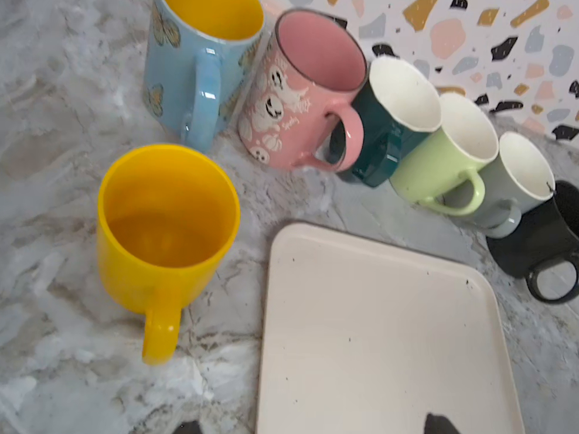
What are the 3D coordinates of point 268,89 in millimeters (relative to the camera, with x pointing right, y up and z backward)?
(-17, 101, -340)

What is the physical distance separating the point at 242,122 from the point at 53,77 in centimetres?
16.6

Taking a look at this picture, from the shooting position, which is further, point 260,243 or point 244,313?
point 260,243

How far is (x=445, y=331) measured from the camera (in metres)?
0.40

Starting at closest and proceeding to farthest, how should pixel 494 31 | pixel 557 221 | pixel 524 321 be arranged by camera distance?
pixel 557 221 < pixel 524 321 < pixel 494 31

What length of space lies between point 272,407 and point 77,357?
14.2 centimetres

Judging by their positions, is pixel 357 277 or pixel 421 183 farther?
pixel 421 183

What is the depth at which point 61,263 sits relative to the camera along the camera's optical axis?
0.30 meters

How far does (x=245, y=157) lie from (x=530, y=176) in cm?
31.7

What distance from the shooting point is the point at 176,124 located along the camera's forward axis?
0.36 metres

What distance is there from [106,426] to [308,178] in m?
0.27

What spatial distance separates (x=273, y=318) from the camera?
13.21 inches

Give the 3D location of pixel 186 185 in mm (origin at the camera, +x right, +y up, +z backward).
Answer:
(-71, 20, -280)

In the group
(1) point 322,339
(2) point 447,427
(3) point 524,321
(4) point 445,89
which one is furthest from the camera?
(4) point 445,89

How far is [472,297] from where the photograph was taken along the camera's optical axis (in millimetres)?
432

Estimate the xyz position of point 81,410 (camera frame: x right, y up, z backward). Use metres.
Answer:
(-0.133, -0.117, -0.265)

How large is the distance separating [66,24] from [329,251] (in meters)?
0.32

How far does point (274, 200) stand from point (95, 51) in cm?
21.5

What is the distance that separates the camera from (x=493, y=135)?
41.0 centimetres

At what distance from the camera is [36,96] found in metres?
0.35

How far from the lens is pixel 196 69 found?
29.4 cm

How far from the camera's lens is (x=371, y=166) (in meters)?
0.35

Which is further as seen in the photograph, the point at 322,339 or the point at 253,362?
the point at 322,339
